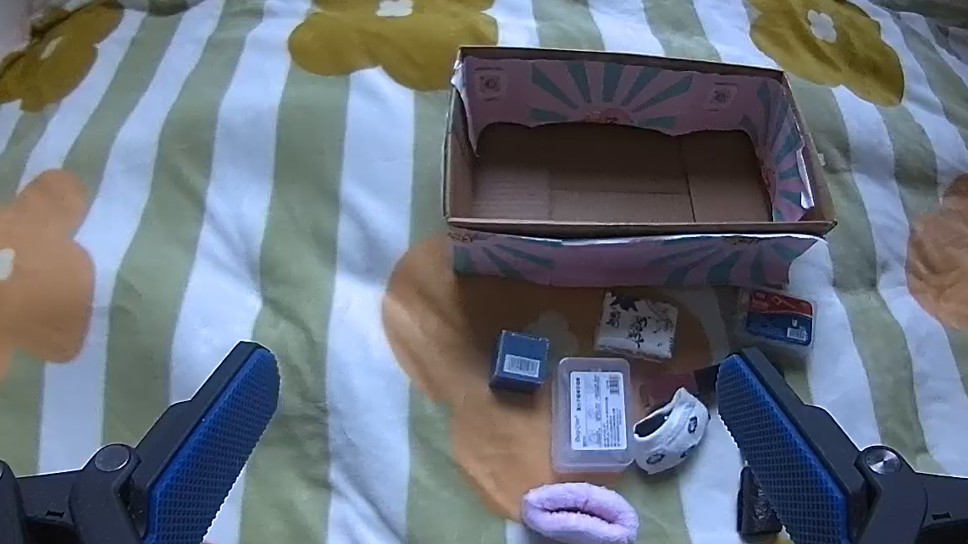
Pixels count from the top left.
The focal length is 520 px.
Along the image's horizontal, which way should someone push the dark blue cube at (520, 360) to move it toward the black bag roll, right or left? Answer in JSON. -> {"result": "right"}
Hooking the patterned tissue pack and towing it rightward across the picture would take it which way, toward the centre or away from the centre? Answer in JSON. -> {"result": "away from the centre"}
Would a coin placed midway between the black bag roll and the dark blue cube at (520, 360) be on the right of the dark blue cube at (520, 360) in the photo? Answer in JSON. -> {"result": "yes"}
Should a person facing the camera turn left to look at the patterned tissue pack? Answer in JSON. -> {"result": "yes"}
